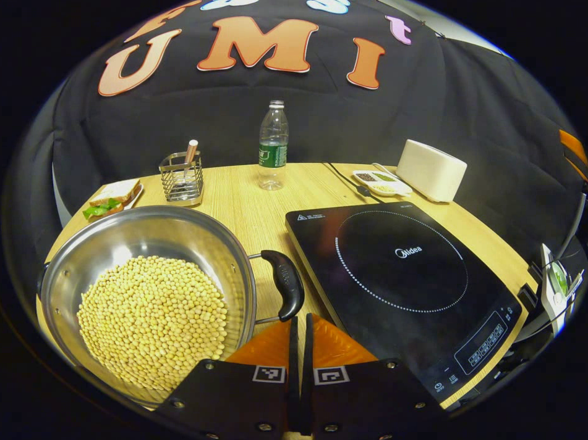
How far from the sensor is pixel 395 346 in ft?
0.40

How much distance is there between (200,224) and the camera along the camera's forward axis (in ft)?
0.70

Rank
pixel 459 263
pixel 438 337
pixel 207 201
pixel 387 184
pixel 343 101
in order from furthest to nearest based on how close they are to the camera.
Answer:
pixel 343 101, pixel 387 184, pixel 207 201, pixel 459 263, pixel 438 337

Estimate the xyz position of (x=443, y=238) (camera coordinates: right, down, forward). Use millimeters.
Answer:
(245, 33, 257)

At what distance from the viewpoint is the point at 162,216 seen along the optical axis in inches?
8.61

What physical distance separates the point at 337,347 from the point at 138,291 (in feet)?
0.76

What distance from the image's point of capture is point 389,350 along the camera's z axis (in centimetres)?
11.8

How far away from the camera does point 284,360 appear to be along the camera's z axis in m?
0.08

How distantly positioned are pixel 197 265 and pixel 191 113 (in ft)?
1.88

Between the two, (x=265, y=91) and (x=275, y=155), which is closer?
(x=275, y=155)

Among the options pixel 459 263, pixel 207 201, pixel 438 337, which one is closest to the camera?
pixel 438 337

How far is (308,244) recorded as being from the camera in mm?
227

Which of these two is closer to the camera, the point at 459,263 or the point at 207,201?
the point at 459,263

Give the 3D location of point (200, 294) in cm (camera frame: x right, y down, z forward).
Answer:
(-10.6, 9.6, 19.2)

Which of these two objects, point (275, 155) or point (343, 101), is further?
point (343, 101)

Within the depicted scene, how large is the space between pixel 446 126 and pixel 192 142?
1.11 metres

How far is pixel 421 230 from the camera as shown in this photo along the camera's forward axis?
272mm

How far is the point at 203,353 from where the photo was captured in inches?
5.16

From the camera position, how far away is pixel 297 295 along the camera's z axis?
5.43 inches

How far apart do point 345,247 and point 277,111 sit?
1.114 feet

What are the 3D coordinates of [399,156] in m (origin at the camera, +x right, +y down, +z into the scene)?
(0.505, -0.350, 0.807)

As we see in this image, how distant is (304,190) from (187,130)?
1.529 ft

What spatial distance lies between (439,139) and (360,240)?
3.292 ft
